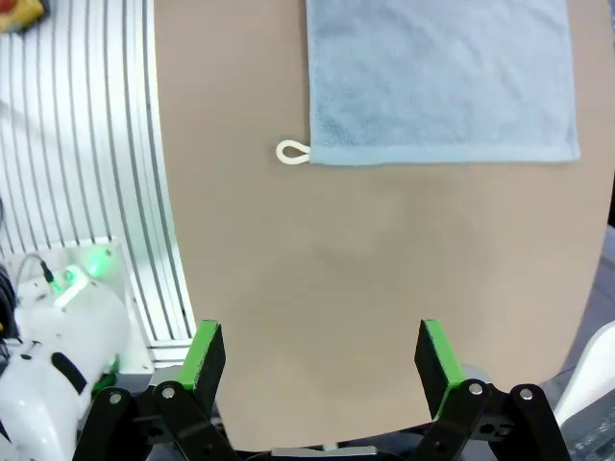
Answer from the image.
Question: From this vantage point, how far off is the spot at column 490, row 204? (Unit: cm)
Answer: 35.6 cm

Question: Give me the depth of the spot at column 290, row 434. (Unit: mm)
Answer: 446 mm

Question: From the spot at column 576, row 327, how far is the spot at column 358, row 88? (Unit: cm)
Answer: 54.2 cm

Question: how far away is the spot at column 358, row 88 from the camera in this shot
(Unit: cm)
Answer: 29.9 cm

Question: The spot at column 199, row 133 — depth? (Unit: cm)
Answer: 29.5 cm

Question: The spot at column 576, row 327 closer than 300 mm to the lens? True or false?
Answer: false

